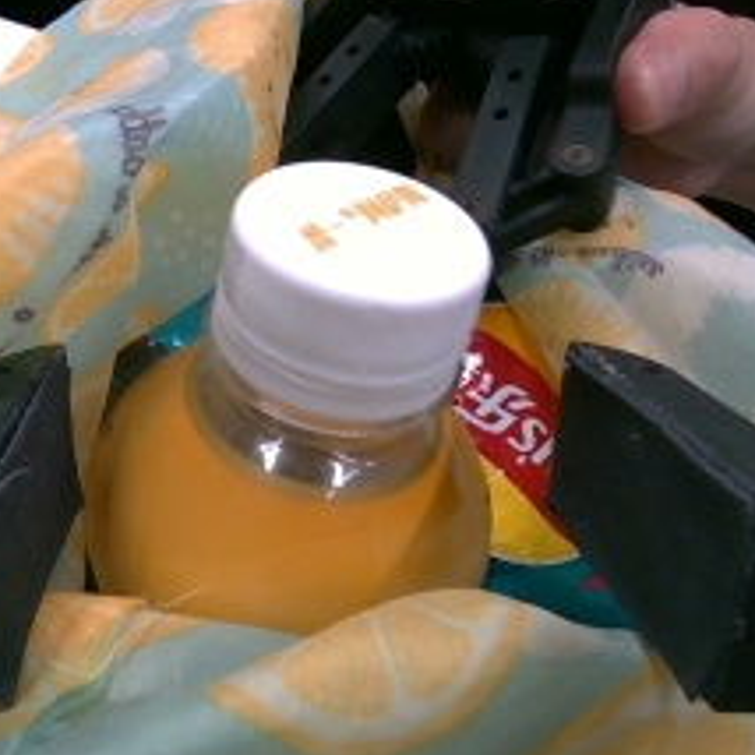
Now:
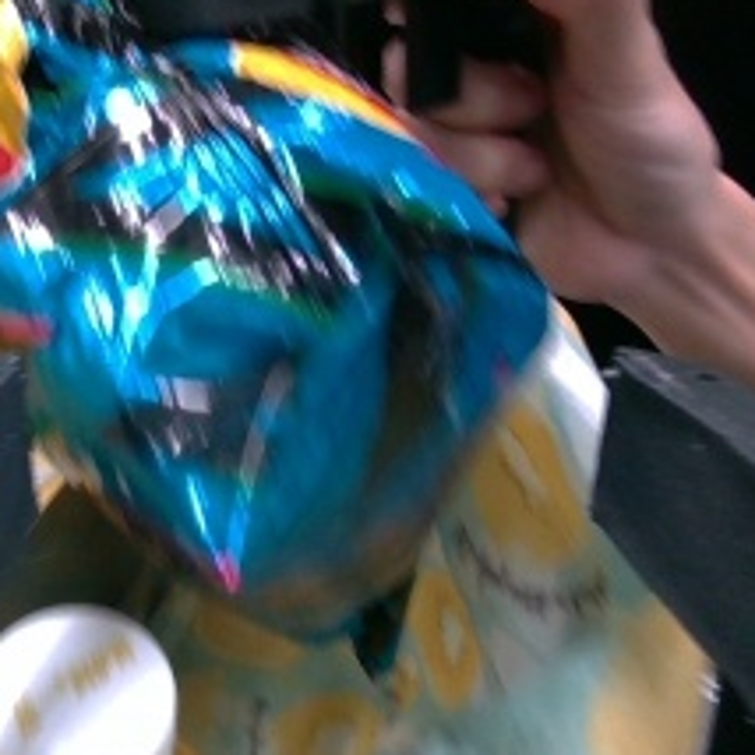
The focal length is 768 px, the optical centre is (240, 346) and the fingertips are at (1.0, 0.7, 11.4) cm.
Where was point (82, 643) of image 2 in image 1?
[360, 181]
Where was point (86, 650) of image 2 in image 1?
[368, 193]
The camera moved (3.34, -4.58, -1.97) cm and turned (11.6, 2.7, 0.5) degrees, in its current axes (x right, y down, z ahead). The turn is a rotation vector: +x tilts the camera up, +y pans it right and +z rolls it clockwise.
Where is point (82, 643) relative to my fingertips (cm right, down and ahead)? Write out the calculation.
Same point in image 1: (360, 181)
Lens distortion: small
Without the rotation = (360, 181) rotated by (-11.6, -2.7, -0.5) degrees = (320, 339)
Shift in y = 339 - 643 = -304 px
Pixels from centre = 339 - 346 = -7 px
Depth = (focal length * move down - pixels from centre * move ahead) / shift = (768 * (-4.58) - (-7) * (-1.97)) / (-304) = (-3517.44 - 13.79) / (-304) = -3531.23 / (-304) = 11.6 cm
Right of the camera = (x - centre x) * depth / focal length = (82 - 240) * 11.6 / 768 = -2.4 cm
Down from the camera = (y - centre y) * depth / focal length = (643 - 346) * 11.6 / 768 = 4.5 cm
Offset = (right, down, depth) - fingertips = (-2.4, 4.5, 11.6) - (1.0, 0.7, 11.4) = (-3.4, 3.8, 0.2) cm
If I closed now, would that point be between the fingertips? no
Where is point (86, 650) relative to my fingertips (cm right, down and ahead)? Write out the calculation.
Same point in image 1: (368, 193)
Lens distortion: small
Without the rotation = (368, 193) rotated by (-11.6, -2.7, -0.5) degrees = (328, 350)
Shift in y = 350 - 650 = -300 px
Pixels from centre = 350 - 346 = 4 px
Depth = (focal length * move down - pixels from centre * move ahead) / shift = (768 * (-4.58) - 4 * (-1.97)) / (-300) = (-3517.44 - (-7.88)) / (-300) = -3509.56 / (-300) = 11.7 cm
Right of the camera = (x - centre x) * depth / focal length = (86 - 240) * 11.7 / 768 = -2.3 cm
Down from the camera = (y - centre y) * depth / focal length = (650 - 346) * 11.7 / 768 = 4.6 cm
Offset = (right, down, depth) - fingertips = (-2.3, 4.6, 11.7) - (1.0, 0.7, 11.4) = (-3.3, 3.9, 0.3) cm
If I closed now, would that point be between the fingertips? no
